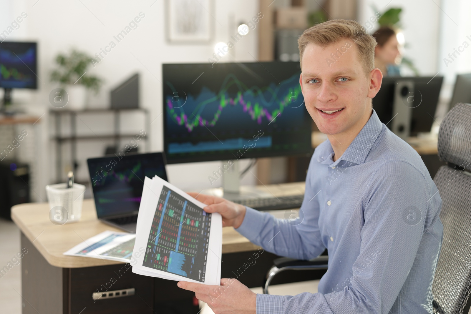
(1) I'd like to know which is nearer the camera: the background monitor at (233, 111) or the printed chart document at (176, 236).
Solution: the printed chart document
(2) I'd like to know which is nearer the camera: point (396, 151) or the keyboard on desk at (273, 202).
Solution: point (396, 151)
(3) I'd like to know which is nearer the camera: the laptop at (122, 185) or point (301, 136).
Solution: the laptop at (122, 185)
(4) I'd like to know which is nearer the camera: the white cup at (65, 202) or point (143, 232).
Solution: point (143, 232)
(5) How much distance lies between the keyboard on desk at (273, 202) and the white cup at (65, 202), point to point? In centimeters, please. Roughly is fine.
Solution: about 68 cm
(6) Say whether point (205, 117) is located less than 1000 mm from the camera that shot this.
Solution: no
